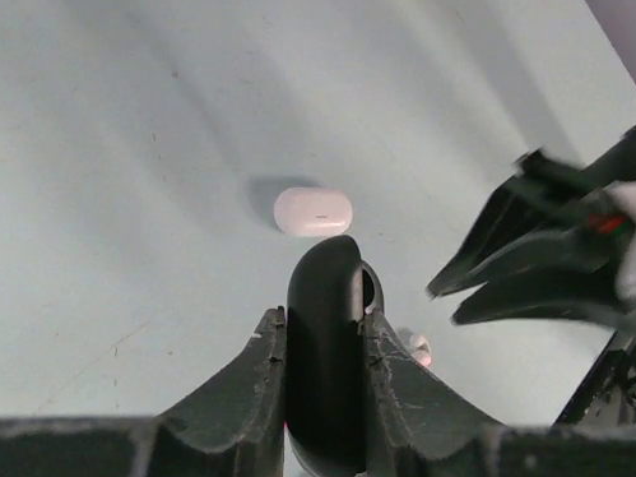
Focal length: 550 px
Q: Find the distance between point (397, 406) and the camera.
A: 8.2 cm
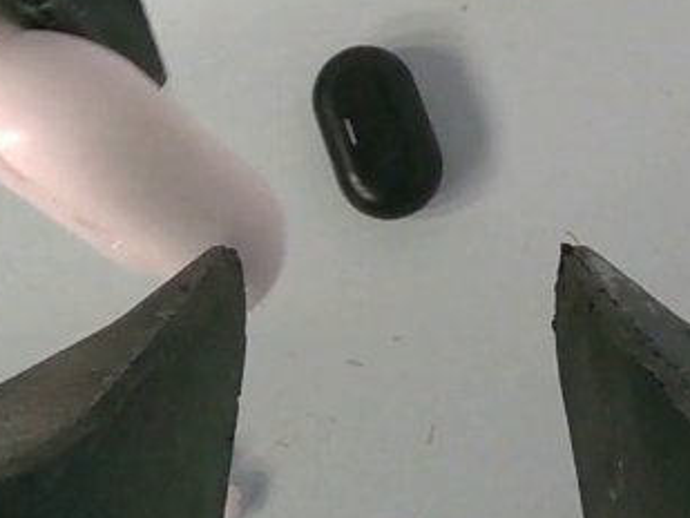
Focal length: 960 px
Q: Find the distance between point (427, 483) and the camera.
A: 35.1 cm
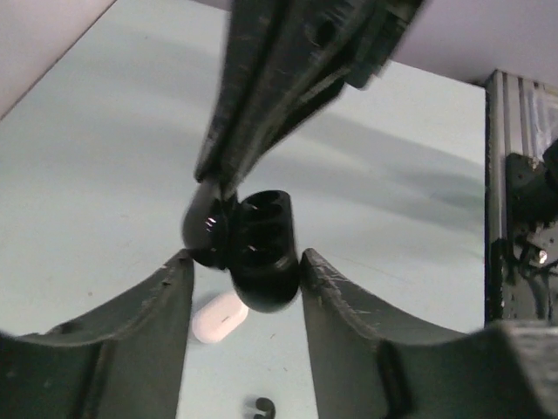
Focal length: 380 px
Q: Find the distance between point (258, 380) and the camera.
A: 39.7 cm
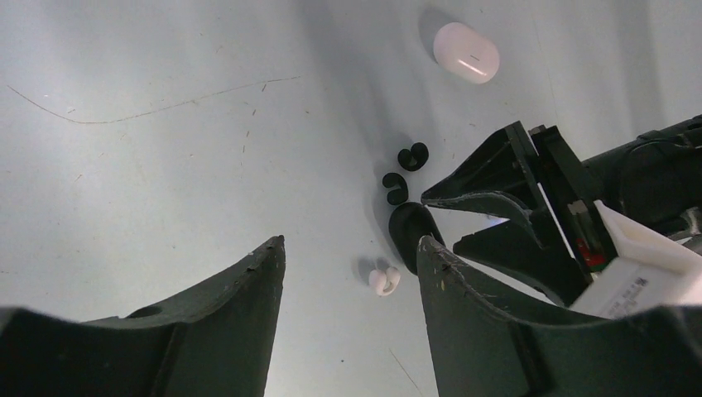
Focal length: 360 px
Q: Find the distance between point (540, 169) and the camera.
A: 20.0 cm
